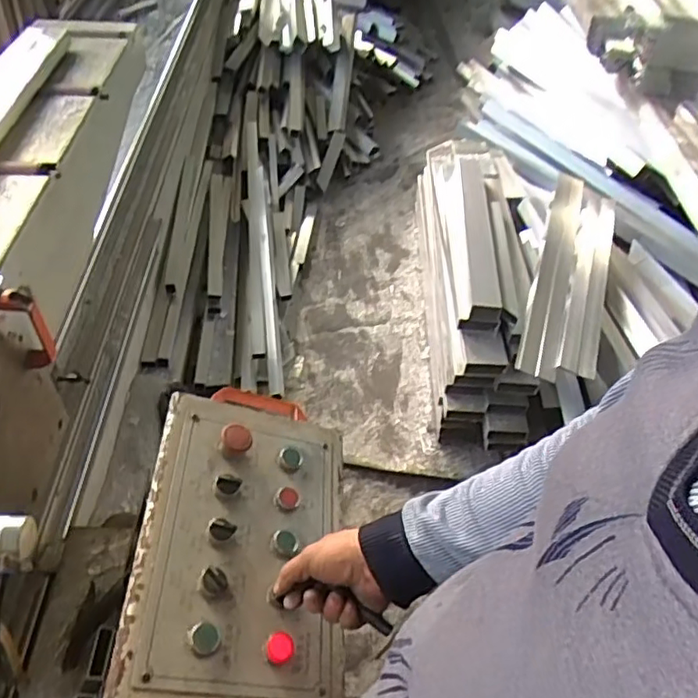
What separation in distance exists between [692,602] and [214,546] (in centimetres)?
54.3

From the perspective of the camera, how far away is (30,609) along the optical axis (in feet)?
3.03

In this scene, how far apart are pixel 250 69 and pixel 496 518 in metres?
2.48

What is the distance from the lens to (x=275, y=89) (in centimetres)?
256.7

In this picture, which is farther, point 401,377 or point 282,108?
point 282,108

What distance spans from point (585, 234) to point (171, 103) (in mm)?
1335

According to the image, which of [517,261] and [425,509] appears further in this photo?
[517,261]

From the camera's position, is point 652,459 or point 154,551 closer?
point 652,459

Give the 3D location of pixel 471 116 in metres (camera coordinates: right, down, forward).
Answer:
(0.544, -1.027, 2.655)

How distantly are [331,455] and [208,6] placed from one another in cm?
232.8

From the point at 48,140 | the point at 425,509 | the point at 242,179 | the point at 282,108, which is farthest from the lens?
the point at 282,108

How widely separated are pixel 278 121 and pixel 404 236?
761 mm

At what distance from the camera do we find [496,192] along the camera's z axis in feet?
5.62

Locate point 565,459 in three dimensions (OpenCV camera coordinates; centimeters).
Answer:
(10.7, 5.5, 29.7)

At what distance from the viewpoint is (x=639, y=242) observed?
1.84 metres

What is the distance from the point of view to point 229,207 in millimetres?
2024

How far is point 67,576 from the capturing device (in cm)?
96.1

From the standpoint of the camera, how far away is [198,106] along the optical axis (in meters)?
2.24

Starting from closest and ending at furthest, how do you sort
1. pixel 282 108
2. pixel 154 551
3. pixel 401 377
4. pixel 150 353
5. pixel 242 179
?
pixel 154 551
pixel 150 353
pixel 401 377
pixel 242 179
pixel 282 108

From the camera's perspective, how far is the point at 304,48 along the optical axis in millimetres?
2647

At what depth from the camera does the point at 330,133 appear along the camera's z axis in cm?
252.8

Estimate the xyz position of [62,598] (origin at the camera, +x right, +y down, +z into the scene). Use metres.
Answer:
(-0.448, 0.389, 0.937)

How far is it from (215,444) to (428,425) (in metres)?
1.01
